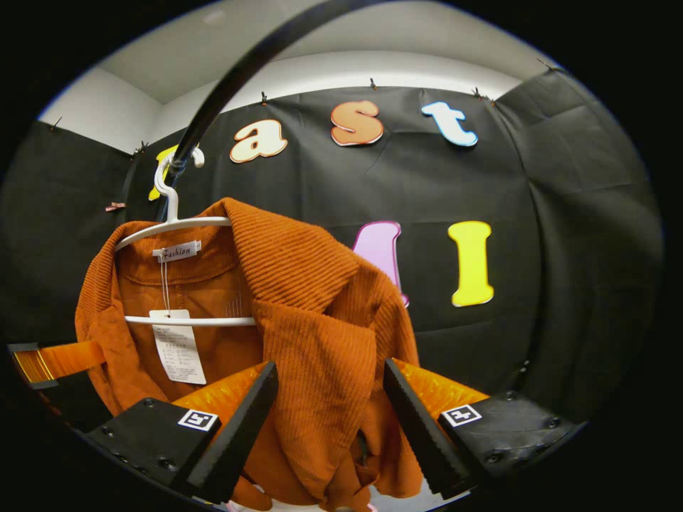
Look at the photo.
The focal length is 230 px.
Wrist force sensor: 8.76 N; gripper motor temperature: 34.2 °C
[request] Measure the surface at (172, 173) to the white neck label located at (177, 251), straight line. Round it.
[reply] 10 cm
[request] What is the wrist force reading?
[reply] The wrist force reading is 8.76 N.
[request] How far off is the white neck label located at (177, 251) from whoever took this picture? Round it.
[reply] 17 cm
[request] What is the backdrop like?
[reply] It is a wall draped in black fabric with colorful letters on it.
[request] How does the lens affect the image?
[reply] Fisheye distortion with dark corners
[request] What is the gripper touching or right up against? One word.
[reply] Jacket
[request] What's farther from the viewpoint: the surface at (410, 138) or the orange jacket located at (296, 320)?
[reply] The surface at (410, 138)
